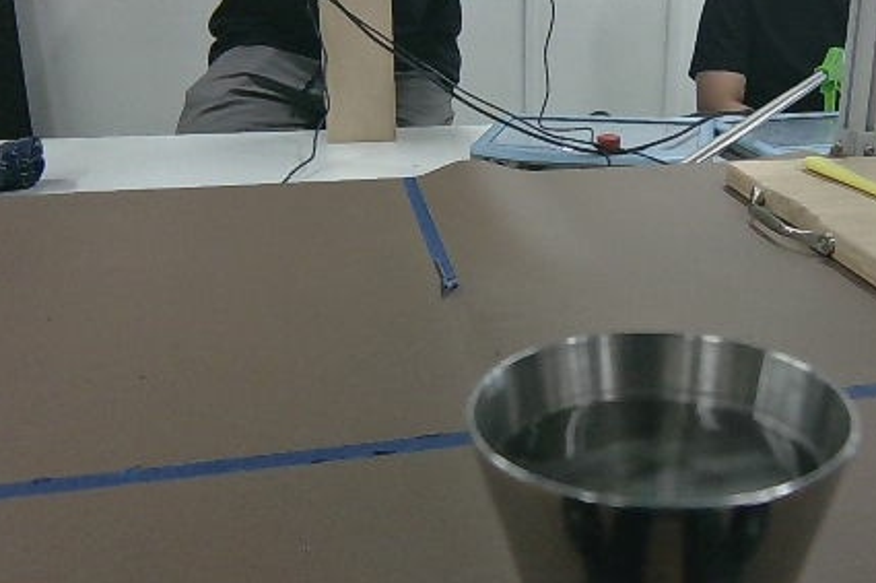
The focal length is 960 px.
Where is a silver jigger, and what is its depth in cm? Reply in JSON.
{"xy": [664, 468], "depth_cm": 16.9}
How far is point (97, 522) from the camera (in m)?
0.32
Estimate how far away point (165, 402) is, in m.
0.40
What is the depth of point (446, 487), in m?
0.34
